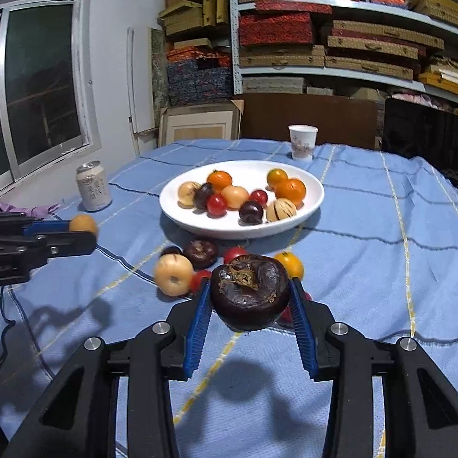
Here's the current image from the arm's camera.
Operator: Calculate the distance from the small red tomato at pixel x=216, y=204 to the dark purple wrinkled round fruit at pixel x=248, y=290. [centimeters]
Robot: 23.9
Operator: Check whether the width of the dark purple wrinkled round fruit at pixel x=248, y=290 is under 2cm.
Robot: No.
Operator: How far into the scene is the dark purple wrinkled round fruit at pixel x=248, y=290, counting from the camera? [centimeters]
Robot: 10.8
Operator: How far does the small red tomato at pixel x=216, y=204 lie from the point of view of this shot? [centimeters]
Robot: 33.4
